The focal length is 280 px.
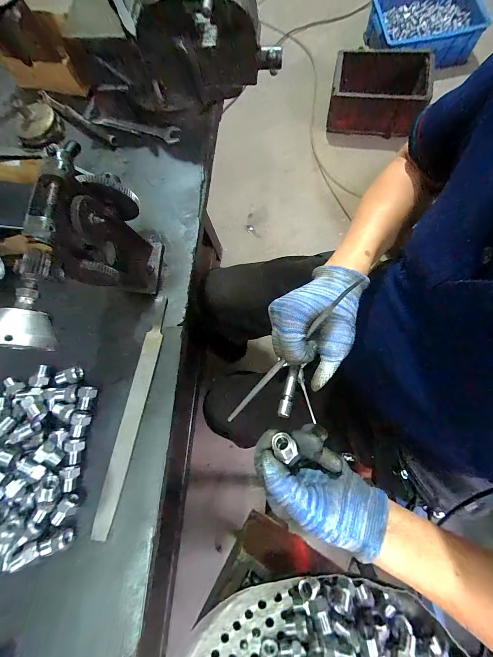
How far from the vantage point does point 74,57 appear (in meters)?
0.438

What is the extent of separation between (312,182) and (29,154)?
0.918 m

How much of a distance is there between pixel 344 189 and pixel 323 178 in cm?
9.4

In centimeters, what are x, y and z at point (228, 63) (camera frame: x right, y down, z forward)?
(-2.8, -42.9, 42.8)

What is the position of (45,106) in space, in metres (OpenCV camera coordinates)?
(-0.351, -0.393, 0.481)

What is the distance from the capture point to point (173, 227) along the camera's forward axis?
445mm

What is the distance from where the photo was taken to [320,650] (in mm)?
335

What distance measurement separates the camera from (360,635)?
320 mm

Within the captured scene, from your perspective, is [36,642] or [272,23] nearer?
[36,642]

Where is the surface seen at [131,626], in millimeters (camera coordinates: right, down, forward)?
(-129, 334, 346)

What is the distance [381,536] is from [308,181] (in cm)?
115.2

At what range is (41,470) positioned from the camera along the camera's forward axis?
353 mm

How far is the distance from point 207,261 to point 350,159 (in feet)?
2.284

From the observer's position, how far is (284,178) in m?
1.108

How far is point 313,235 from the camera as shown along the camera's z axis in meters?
1.064

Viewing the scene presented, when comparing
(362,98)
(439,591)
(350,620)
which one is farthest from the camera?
(362,98)

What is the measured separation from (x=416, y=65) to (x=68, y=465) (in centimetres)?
154.5

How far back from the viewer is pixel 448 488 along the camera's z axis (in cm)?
38.6

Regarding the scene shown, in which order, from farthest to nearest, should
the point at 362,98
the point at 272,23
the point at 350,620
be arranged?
the point at 272,23
the point at 362,98
the point at 350,620

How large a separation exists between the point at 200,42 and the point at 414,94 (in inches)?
41.25

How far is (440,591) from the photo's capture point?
0.769ft

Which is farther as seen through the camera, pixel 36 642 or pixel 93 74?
pixel 93 74
